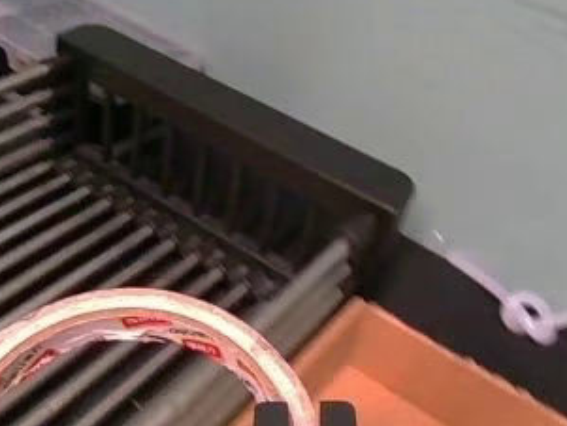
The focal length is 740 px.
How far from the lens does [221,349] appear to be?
0.19 metres

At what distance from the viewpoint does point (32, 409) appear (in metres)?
0.30

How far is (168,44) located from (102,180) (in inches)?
4.97

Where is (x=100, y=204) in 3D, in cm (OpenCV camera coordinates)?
(-10.1, -0.5, 40.9)

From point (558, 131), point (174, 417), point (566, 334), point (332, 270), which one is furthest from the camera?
point (566, 334)

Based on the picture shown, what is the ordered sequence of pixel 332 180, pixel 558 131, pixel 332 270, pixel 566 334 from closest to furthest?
1. pixel 332 270
2. pixel 332 180
3. pixel 558 131
4. pixel 566 334

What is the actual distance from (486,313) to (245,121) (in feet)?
0.56

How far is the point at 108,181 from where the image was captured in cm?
42.4

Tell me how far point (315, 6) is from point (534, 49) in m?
0.13

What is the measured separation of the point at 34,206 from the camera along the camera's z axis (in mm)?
408

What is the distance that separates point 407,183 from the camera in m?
0.33

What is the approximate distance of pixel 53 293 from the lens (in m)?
0.35

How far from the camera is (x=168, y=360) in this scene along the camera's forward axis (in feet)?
1.10

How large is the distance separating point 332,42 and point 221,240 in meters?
0.13

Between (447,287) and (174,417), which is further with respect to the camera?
(447,287)

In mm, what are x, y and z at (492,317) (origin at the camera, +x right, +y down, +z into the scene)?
(113, 57, 404)

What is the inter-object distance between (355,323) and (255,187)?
3.53 inches

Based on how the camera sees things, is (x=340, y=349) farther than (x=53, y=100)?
No

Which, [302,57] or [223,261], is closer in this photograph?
[223,261]

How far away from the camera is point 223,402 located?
0.873ft

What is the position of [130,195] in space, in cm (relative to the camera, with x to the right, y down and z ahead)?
(-8.6, -1.0, 41.8)

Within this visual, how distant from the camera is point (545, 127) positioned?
368 mm

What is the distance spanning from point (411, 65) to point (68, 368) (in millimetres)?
234
